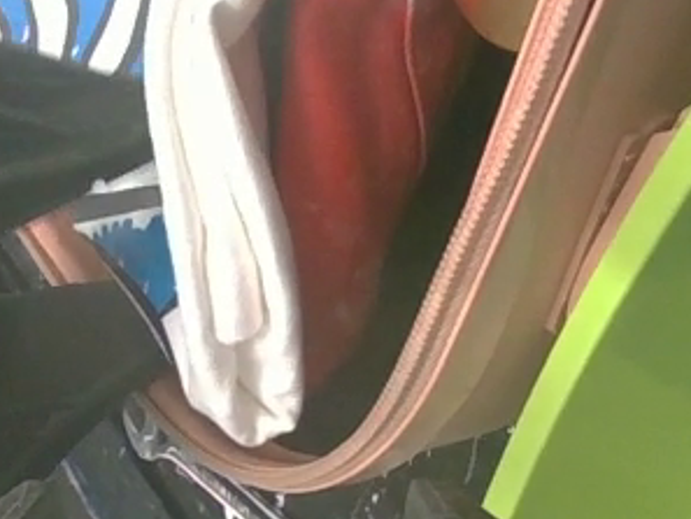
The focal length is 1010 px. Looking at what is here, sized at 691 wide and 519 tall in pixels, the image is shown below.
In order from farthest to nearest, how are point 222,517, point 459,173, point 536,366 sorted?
point 222,517 > point 459,173 > point 536,366

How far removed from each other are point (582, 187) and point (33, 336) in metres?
0.147

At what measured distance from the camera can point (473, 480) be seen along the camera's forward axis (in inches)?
13.90

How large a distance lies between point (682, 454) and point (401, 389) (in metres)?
0.079

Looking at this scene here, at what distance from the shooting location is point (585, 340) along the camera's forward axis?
0.205 meters

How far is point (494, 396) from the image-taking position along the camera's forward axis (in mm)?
226

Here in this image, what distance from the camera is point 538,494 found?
227mm

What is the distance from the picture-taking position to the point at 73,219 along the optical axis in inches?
11.89

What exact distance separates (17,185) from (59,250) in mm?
106

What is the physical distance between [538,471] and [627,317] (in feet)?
0.139

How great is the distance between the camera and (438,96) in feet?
0.791

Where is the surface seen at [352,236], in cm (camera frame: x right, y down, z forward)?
(0.1, -0.5, 24.4)

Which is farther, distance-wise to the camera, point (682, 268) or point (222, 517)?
point (222, 517)

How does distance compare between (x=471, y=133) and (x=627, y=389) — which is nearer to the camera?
(x=627, y=389)

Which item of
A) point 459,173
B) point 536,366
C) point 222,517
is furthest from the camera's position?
point 222,517

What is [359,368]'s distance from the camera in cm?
26.9

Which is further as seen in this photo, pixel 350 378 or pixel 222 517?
pixel 222 517

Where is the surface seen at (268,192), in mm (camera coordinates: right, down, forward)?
(-17, -14, 218)

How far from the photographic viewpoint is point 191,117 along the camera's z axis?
21.0cm

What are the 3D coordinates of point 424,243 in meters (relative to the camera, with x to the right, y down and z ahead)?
(0.019, -0.004, 0.260)

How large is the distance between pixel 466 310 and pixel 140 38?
0.511 feet

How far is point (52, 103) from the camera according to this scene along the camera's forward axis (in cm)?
23.7

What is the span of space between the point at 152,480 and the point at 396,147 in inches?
15.03
